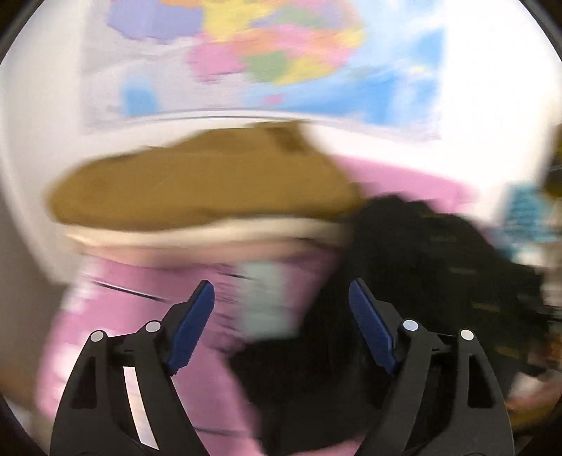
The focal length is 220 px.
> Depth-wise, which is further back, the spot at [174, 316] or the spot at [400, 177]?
the spot at [400, 177]
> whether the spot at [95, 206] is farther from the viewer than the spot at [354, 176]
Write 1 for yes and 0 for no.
0
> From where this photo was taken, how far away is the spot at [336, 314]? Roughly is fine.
0.22 m
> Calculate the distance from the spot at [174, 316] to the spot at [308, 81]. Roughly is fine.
0.45 m
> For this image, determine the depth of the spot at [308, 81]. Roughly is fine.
0.36 m
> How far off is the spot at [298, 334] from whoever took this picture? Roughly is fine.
0.21 m
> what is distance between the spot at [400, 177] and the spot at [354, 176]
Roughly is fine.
0.13 m
